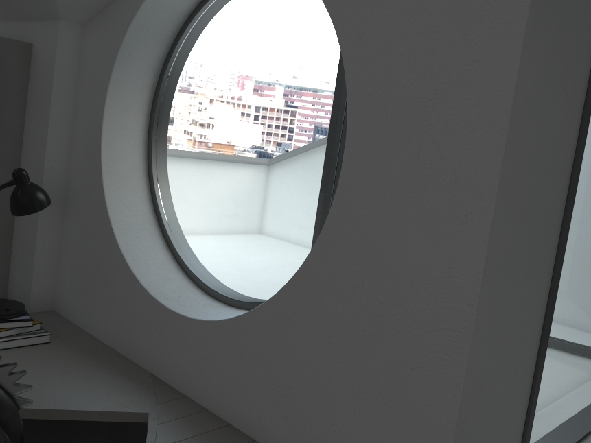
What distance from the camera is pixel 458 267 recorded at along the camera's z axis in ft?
5.40

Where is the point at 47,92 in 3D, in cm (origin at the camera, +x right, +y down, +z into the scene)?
(-124, -64, 297)

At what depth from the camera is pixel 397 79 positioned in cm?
177

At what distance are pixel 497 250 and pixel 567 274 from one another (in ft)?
80.4

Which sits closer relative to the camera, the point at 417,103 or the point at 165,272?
the point at 417,103

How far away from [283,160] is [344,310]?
67.6 feet

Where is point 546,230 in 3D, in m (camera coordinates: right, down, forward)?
(0.77, 0.03, 1.89)

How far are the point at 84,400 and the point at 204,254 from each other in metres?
18.7

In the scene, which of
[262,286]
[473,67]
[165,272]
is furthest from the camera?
[262,286]

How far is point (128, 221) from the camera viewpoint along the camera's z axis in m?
2.88

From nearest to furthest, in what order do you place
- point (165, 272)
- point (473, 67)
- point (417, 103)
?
point (473, 67)
point (417, 103)
point (165, 272)

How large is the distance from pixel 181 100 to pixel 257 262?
1236cm

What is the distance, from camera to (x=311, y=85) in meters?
31.6

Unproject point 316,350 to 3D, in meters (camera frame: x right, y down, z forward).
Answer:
(0.07, 0.41, 1.98)

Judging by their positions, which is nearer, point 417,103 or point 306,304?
point 417,103

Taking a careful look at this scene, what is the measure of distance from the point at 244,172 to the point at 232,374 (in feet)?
65.6

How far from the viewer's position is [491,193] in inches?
62.3

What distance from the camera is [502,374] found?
1.83 m

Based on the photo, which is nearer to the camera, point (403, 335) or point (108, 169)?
point (403, 335)

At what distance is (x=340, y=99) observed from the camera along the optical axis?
1929 cm

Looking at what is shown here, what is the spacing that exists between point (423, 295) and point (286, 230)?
20650 millimetres

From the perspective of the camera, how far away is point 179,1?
2.73m

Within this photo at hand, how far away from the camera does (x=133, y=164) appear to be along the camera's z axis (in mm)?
2997
